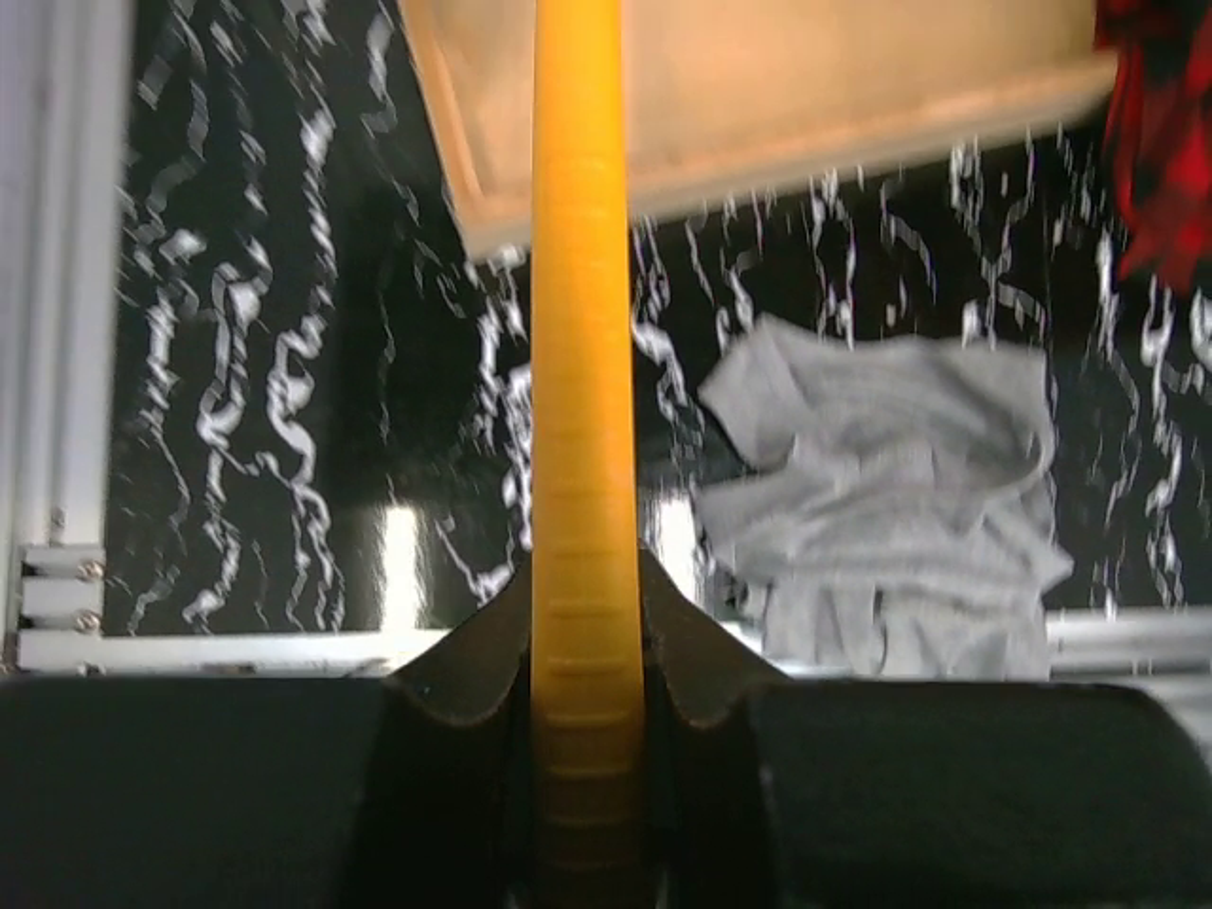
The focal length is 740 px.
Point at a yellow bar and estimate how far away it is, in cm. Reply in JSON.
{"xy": [588, 671], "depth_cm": 8.0}
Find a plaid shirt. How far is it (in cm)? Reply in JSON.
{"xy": [1159, 122], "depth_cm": 45.1}
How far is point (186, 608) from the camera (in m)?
0.416
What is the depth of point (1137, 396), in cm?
49.2
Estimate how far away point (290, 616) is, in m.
0.422
